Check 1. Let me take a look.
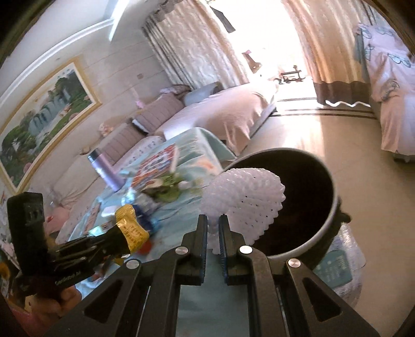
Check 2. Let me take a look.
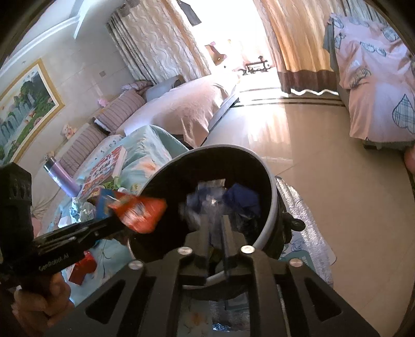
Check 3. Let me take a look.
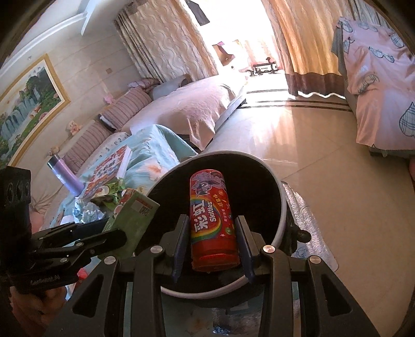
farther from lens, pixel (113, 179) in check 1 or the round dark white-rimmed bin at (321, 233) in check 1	Pixel (113, 179) in check 1
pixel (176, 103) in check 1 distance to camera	2118 mm
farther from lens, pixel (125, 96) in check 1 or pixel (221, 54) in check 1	Pixel (125, 96) in check 1
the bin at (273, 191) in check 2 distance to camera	143 mm
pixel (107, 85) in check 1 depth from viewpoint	1744 mm
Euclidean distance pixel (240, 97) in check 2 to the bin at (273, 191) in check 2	1855 mm
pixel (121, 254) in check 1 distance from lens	132 mm
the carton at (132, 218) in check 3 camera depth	138 mm
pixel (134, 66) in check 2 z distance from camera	1907 mm
